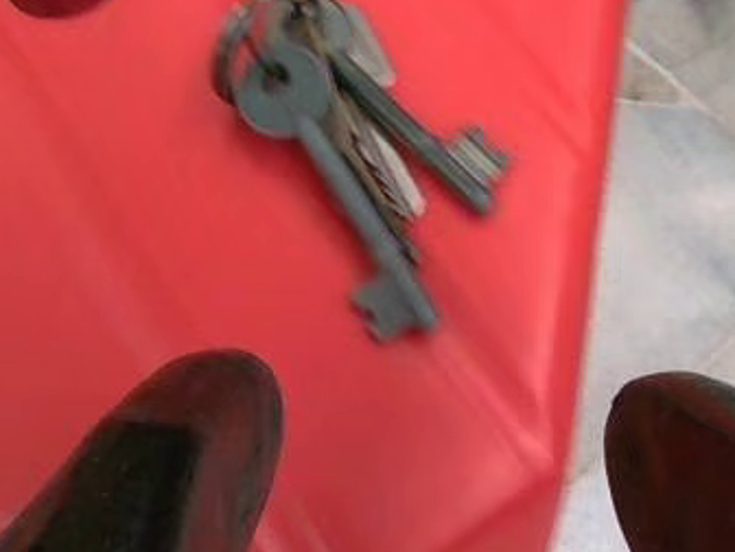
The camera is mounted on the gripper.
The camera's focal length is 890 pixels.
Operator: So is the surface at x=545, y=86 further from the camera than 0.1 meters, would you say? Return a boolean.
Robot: true
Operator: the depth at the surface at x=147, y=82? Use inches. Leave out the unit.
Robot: 7.7
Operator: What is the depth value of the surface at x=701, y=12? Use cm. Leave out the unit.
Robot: 74.5
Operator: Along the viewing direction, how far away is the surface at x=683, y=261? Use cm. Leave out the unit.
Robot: 65.4
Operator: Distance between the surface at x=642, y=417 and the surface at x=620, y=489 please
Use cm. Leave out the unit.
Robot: 1.1
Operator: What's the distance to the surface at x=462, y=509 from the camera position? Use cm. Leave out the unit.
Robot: 16.0
